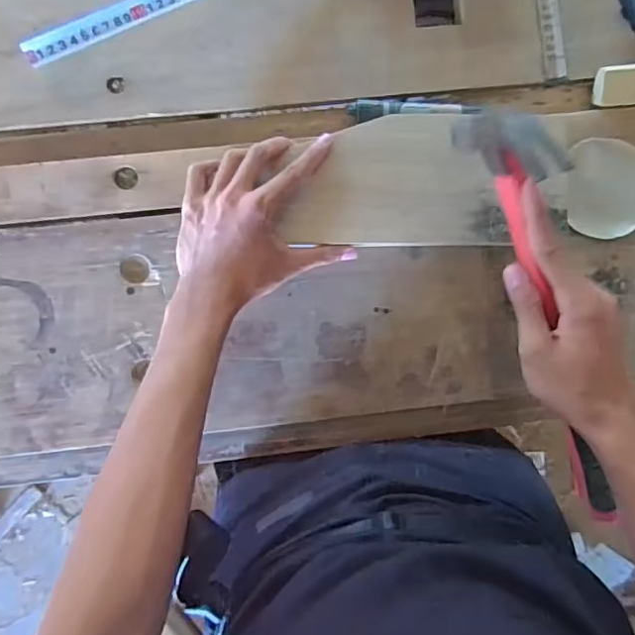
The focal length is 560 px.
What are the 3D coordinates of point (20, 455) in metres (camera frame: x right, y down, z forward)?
(-0.271, 0.124, 0.543)

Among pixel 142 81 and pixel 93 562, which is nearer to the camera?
pixel 93 562

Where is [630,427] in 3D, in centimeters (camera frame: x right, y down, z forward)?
(20.6, 7.1, 35.7)

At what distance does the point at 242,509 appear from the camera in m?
0.49

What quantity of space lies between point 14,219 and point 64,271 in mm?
66

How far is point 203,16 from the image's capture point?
19.40 inches

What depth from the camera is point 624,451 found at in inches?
14.04

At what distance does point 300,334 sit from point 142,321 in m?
0.15

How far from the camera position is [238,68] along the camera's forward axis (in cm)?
51.4

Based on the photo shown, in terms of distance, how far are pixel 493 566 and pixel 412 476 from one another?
0.348 feet

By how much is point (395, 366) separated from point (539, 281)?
0.17 meters

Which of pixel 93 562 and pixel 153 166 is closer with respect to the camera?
pixel 93 562

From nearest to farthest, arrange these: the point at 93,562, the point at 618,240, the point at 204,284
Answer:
1. the point at 93,562
2. the point at 204,284
3. the point at 618,240

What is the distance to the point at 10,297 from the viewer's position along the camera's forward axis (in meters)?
0.52

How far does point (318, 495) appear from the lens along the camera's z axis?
1.540 ft

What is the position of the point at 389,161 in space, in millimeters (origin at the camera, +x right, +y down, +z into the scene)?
(65, -139, 476)

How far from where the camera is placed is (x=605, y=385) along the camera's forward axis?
35.6cm

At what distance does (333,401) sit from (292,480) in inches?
3.02

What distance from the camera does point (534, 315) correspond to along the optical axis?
1.258ft

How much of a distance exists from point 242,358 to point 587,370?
0.977 ft

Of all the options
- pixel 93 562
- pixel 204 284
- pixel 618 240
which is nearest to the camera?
pixel 93 562

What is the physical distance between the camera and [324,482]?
479mm
